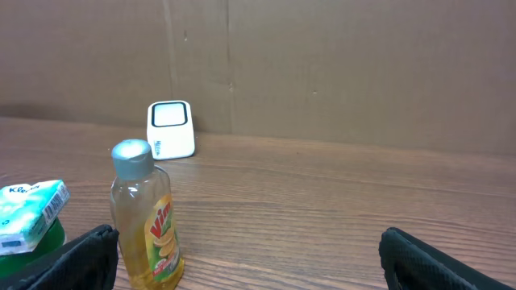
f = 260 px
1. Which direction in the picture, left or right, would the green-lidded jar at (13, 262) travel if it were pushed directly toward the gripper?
Right.
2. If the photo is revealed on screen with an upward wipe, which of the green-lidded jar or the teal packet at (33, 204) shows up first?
The green-lidded jar.
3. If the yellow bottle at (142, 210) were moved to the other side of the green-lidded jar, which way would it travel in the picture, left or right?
Left.
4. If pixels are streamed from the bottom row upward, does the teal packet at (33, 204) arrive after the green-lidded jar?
Yes.
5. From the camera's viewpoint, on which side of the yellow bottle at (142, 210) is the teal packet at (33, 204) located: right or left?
Left.
